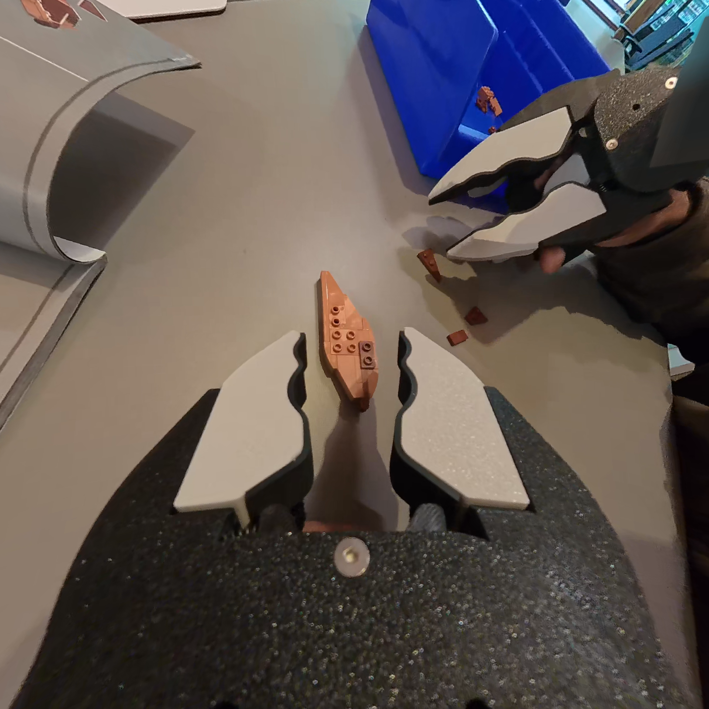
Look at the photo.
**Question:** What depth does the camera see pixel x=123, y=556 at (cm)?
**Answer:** Approx. 5.3cm.

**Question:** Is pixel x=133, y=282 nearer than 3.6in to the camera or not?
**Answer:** Nope.

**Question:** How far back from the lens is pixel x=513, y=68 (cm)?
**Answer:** Approx. 38.4cm.

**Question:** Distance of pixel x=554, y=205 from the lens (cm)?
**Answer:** Approx. 18.6cm.

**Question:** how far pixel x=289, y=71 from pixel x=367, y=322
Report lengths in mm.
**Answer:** Approx. 258mm.

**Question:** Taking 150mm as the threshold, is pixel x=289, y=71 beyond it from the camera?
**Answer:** Yep.

